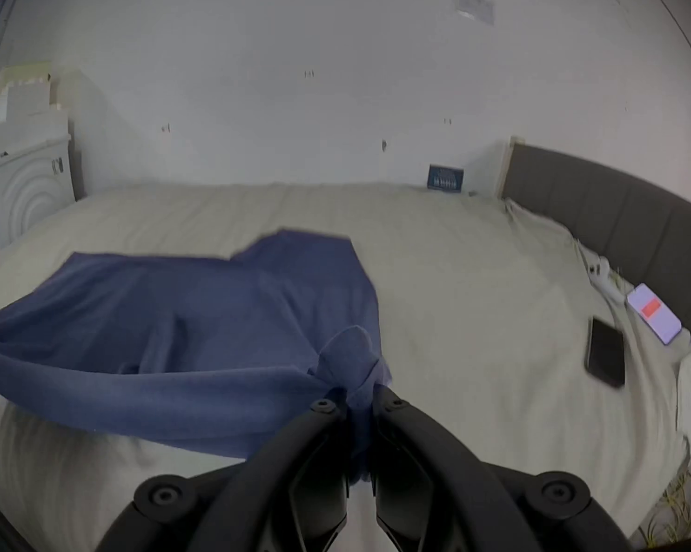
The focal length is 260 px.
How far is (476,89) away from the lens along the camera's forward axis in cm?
88.4

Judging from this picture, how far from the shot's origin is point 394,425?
72 mm

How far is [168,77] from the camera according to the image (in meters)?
0.758

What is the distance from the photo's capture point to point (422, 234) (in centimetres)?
57.3

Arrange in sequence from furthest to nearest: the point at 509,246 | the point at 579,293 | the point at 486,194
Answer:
the point at 486,194 > the point at 509,246 > the point at 579,293

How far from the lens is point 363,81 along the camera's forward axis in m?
0.872

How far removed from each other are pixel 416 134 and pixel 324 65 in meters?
0.484

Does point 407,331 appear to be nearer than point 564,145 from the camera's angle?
Yes

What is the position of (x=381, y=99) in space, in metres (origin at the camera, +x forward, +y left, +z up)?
(0.915, -0.134, 0.720)

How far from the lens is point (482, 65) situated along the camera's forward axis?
82.1 centimetres

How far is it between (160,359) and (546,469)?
40.3 cm

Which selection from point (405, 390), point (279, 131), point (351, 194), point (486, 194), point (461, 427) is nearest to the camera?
point (461, 427)

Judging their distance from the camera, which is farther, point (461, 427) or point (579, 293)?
point (579, 293)

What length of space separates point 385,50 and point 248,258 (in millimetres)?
1011

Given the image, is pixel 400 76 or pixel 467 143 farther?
pixel 467 143

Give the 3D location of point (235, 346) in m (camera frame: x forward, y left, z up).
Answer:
(0.268, 0.121, -0.076)

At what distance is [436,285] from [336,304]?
17.0cm

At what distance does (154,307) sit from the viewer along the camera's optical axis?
297mm

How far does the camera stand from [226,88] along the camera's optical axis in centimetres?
83.7

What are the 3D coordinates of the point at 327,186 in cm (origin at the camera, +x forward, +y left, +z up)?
(94.3, 7.0, 33.0)

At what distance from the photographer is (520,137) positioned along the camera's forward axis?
931mm

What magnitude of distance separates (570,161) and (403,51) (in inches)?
30.34

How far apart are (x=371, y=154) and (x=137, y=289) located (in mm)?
982
